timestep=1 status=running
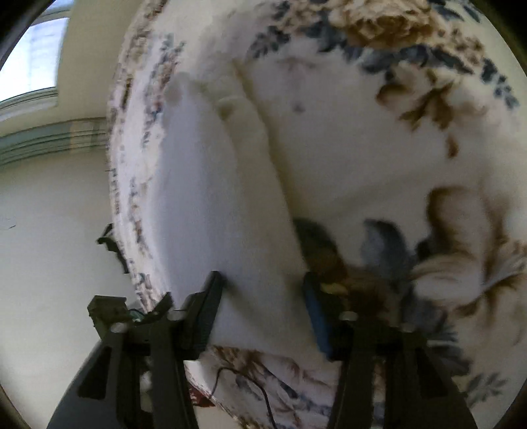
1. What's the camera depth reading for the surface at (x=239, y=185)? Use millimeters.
130 millimeters
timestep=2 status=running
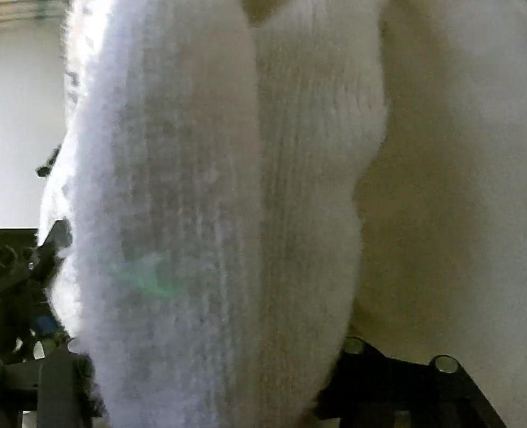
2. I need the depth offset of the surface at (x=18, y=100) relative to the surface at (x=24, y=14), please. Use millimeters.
236 millimeters
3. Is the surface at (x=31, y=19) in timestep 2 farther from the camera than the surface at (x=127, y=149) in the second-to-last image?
Yes
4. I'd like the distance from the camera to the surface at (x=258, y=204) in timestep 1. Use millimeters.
131 millimeters
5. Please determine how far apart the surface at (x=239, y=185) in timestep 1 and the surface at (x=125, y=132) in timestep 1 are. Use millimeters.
726 millimeters
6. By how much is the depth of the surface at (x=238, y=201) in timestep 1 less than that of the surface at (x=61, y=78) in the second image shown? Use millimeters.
1457 millimeters
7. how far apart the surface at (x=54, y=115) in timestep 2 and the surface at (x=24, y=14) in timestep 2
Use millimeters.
655 millimeters
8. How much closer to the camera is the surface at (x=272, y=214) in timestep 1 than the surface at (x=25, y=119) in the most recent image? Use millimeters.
1331 millimeters
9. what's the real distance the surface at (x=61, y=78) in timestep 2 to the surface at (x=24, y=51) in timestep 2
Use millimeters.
321 millimeters
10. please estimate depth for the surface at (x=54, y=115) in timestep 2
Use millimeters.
1582 millimeters
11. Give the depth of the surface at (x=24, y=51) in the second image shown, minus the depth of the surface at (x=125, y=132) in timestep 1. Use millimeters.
833 millimeters
